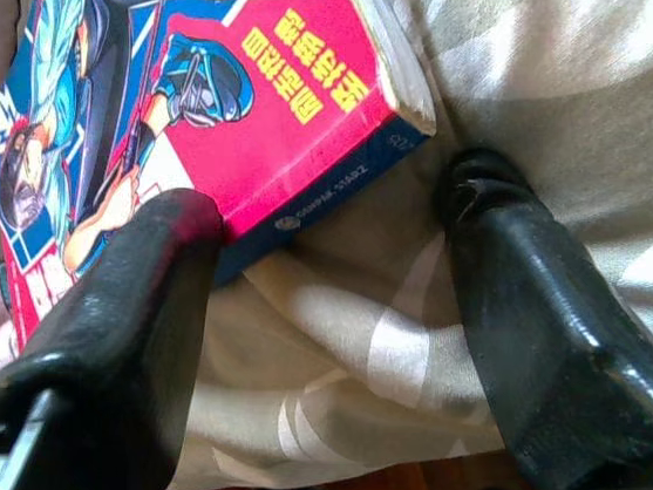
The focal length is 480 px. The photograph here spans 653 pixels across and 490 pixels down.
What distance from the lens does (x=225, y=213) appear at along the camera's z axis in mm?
101

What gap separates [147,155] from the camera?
12.9 centimetres

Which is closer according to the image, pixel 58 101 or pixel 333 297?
pixel 333 297

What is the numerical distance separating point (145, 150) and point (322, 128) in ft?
0.223

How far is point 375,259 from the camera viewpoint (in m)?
0.102

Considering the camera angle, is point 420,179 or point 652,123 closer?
point 652,123

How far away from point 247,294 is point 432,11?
7.5cm

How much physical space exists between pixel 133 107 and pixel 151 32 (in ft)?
0.072

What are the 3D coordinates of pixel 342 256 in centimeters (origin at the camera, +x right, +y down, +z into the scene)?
(0.3, 0.2, 10.4)

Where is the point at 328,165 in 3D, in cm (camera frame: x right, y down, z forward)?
(0.0, -1.4, 8.2)

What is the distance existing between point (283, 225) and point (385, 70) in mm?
37

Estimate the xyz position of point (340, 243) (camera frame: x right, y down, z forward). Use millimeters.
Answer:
(3, 0, 103)

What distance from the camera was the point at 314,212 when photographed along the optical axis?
0.312 feet

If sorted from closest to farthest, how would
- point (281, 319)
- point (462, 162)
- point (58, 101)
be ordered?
point (462, 162), point (281, 319), point (58, 101)

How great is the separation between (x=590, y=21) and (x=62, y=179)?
0.169m

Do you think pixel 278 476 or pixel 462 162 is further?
pixel 278 476

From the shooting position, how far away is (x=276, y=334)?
0.118m

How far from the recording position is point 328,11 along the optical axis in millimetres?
86

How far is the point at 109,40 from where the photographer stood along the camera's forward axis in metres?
0.147

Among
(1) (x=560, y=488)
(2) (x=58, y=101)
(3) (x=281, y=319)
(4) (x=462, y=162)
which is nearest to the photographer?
(1) (x=560, y=488)

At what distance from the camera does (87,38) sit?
156mm

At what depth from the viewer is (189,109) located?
0.381ft

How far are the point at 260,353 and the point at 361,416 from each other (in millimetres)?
31
